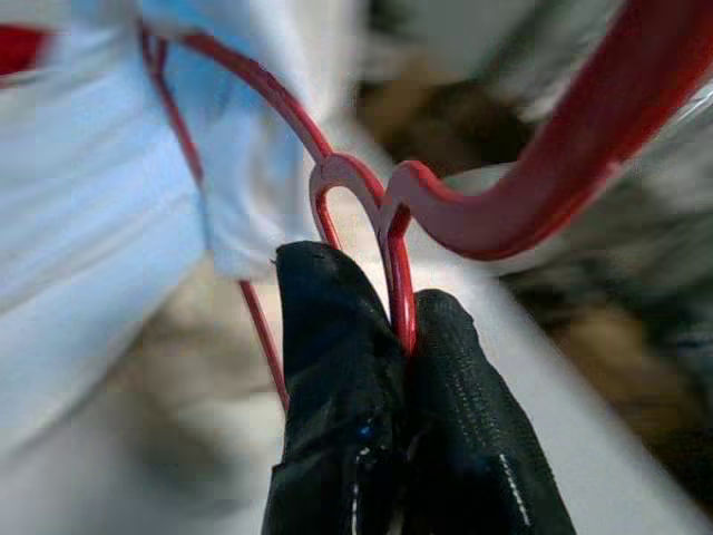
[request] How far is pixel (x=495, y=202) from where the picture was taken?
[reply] 58 mm.
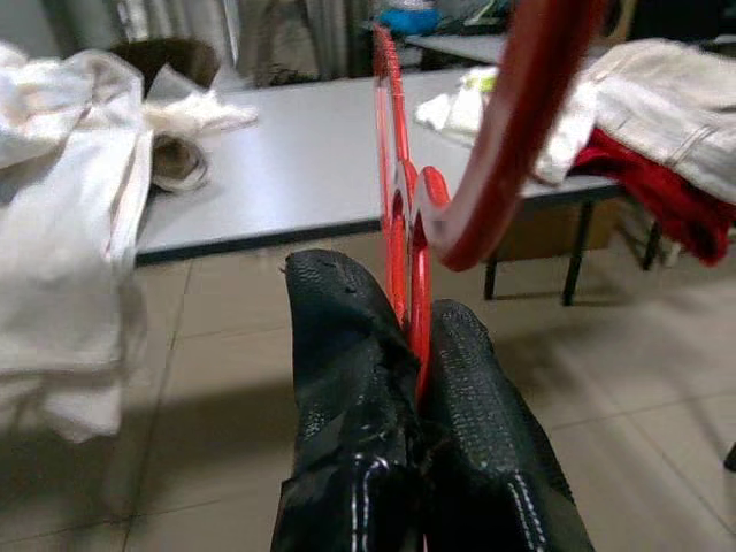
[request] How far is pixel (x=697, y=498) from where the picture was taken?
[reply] 904 mm.
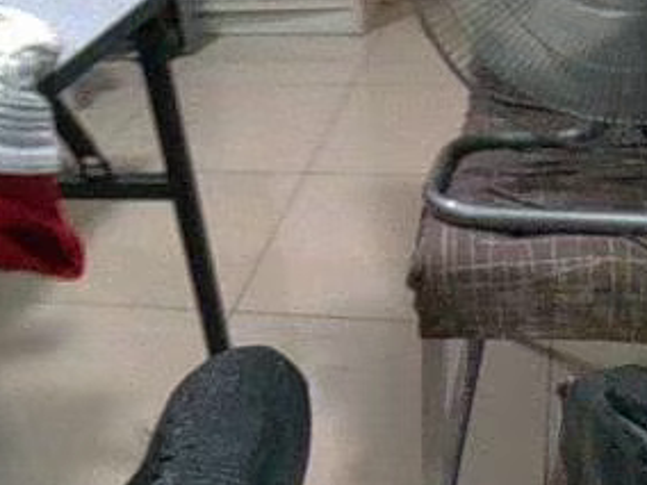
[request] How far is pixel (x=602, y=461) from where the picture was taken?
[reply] 86 mm.
